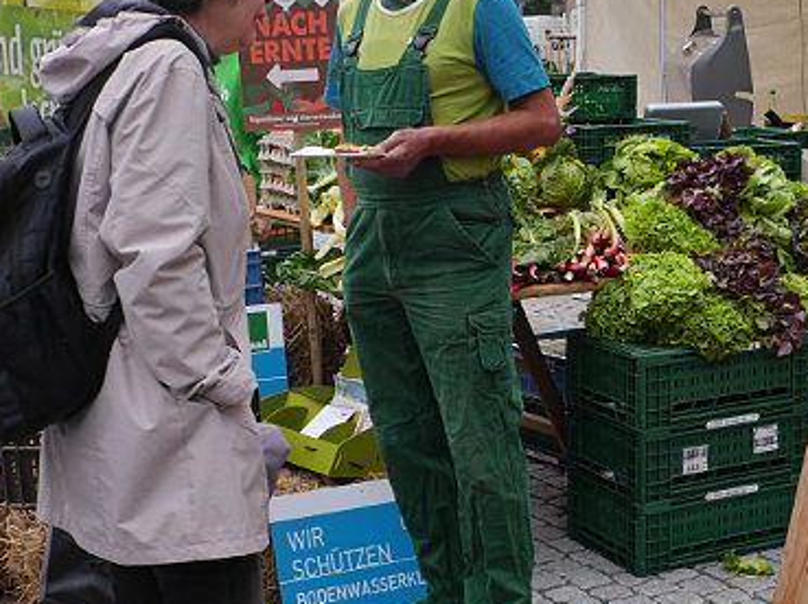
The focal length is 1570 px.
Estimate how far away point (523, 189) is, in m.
5.846
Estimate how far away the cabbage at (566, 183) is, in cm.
586.7
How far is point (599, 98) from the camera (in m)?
6.613
